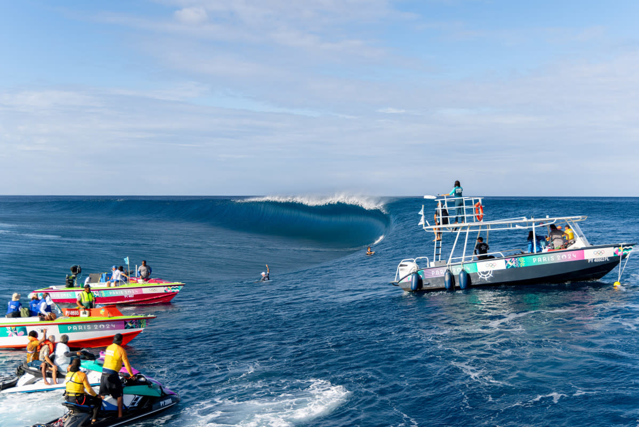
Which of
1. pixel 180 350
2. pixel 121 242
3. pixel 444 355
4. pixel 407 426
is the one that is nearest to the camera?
pixel 407 426

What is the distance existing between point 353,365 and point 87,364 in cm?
774

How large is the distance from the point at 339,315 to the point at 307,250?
3003cm

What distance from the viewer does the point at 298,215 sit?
249 feet

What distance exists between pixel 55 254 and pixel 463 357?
4011 centimetres

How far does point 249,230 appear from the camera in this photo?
70188mm

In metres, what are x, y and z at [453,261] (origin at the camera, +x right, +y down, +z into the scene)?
(7.20, 2.60, 25.30)

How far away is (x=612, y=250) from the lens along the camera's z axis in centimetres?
2097

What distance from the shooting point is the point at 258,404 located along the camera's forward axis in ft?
41.5

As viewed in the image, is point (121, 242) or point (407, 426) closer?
point (407, 426)

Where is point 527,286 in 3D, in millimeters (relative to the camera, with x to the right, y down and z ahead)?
(9827, 3465, 22219)

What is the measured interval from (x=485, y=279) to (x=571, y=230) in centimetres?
453

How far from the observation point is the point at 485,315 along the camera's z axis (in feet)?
61.5

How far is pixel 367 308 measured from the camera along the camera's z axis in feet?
72.5

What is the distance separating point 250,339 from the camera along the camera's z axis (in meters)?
18.7

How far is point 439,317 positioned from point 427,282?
4.84 metres

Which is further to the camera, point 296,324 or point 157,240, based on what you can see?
point 157,240

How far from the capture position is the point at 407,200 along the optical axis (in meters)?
69.9

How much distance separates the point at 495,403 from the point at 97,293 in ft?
72.5

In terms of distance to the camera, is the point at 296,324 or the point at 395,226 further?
the point at 395,226

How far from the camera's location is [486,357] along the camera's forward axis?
1455 cm

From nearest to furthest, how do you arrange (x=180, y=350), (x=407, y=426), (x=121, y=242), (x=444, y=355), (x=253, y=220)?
(x=407, y=426) < (x=444, y=355) < (x=180, y=350) < (x=121, y=242) < (x=253, y=220)

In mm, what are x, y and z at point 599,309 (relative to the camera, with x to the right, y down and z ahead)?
(10884, 3742, 18281)
